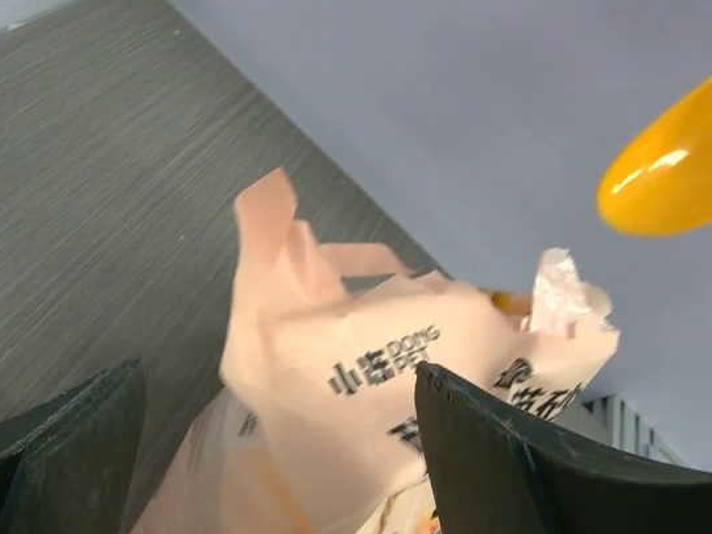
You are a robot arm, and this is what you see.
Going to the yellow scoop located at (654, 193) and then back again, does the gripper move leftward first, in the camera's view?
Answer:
No.
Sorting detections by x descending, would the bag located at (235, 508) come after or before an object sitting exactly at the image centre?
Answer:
After.
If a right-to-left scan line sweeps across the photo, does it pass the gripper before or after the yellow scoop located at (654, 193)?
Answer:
After.
